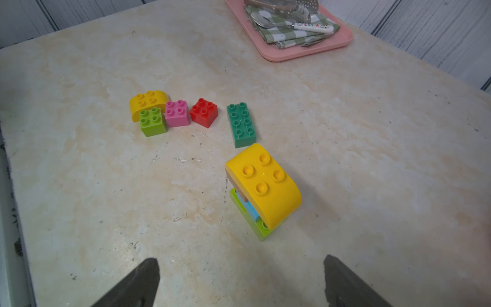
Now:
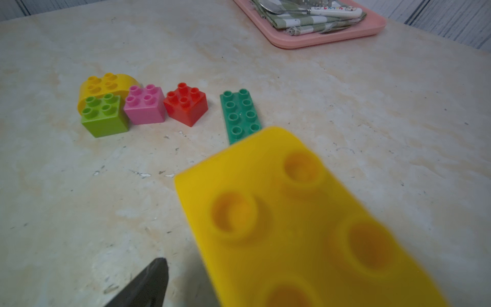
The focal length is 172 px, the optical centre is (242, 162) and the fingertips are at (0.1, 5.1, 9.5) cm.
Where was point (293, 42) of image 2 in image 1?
[278, 58]
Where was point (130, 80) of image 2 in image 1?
[164, 95]
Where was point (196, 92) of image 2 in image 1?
[211, 105]
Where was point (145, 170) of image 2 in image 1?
[183, 158]
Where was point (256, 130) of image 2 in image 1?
[250, 131]
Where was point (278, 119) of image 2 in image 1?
[266, 121]
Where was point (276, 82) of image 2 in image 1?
[265, 92]
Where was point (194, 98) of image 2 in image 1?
[210, 109]
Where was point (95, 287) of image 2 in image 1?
[168, 218]
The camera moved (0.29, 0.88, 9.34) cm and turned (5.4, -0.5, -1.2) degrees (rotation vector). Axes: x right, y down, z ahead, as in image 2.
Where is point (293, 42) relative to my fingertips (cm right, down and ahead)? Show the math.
In image 1: (278, 58)
Lens distortion: small
With the camera's turn undone = (278, 58) rotated by (-5.4, 0.5, 1.2) degrees = (280, 80)
Disparity in y = 80 - 42 = 38 px
Pixels from centre = 80 - 162 = -82 px
Depth = (focal length · move down - pixels from centre · move ahead) / disparity = (172 · 0.88 - (-82) · 9.34) / 38 = (151.36 - (-765.88)) / 38 = 917.24 / 38 = 24.1 cm
Right of the camera ≈ 7.1 cm
Down from the camera ≈ -15.7 cm
From the fingertips = (right, down, depth) - fingertips = (7.1, -15.7, 24.1) - (0.1, 5.1, 9.5) = (7.0, -20.8, 14.6) cm
Is that point where the fingertips would close? no
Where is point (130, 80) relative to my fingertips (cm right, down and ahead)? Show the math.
In image 1: (164, 95)
Lens distortion: small
With the camera's turn undone = (164, 95) rotated by (-5.4, 0.5, 1.2) degrees = (169, 112)
Disparity in x = 169 - 130 = 39 px
Pixels from centre = 169 - 242 = -73 px
Depth = (focal length · move right - pixels from centre · move ahead) / disparity = (172 · 0.29 - (-73) · 9.34) / 39 = (49.88 - (-681.82)) / 39 = 731.7 / 39 = 18.8 cm
Right of the camera ≈ -12.2 cm
Down from the camera ≈ -8.4 cm
From the fingertips = (right, down, depth) - fingertips = (-12.2, -8.4, 18.8) - (0.1, 5.1, 9.5) = (-12.3, -13.5, 9.3) cm
Is that point where the fingertips would close? no
